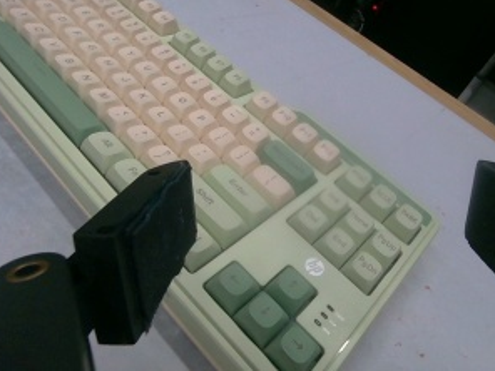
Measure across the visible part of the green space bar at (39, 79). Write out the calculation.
Physical span ≈ 1.8 cm
Opposite edges: (27, 91), (51, 69)
Span in pixels = √((51 − 27)² + (91 − 69)²) = 33 px
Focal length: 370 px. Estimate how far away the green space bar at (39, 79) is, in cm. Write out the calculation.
Depth = focal length × physical span ÷ span in pixels = 370 × 1.8 ÷ 33 = 20.2 cm
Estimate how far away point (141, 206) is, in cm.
7.2
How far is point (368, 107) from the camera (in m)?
0.374
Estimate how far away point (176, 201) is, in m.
0.086
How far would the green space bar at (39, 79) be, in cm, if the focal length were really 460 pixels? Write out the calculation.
Depth = focal length × physical span ÷ span in pixels = 460 × 1.8 ÷ 33 = 25.1 cm
